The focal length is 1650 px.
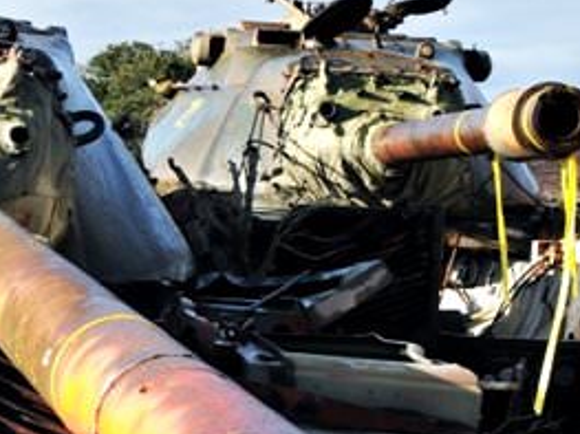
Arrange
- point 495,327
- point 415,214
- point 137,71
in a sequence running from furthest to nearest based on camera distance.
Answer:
point 137,71, point 495,327, point 415,214

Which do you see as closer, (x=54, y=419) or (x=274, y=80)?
(x=54, y=419)

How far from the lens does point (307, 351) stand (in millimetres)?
4952

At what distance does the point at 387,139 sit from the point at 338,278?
321cm

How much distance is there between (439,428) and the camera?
4681mm

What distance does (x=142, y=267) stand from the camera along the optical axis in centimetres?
625

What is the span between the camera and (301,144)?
37.8 ft

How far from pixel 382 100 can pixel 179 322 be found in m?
6.69

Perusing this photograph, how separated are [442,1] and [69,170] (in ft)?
26.7

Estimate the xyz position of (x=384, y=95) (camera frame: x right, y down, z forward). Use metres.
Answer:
(0.65, -0.84, 11.56)

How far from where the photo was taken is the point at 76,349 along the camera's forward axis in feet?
9.92

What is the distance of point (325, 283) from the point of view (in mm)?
6499

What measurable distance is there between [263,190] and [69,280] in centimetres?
823

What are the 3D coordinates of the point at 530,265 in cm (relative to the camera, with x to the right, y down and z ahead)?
(163, 33, 1144)

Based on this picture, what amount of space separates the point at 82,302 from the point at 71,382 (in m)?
0.29

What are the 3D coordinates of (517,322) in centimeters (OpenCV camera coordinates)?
(153, 72, 1136)

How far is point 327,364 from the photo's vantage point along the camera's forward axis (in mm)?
4689

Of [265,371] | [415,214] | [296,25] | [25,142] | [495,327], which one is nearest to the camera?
[265,371]

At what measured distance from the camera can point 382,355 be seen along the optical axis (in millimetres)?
5077

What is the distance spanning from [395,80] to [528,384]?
93.5 inches

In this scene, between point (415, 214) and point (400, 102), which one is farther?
point (400, 102)

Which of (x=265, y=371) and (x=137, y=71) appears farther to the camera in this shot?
(x=137, y=71)

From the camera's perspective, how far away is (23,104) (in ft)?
18.2
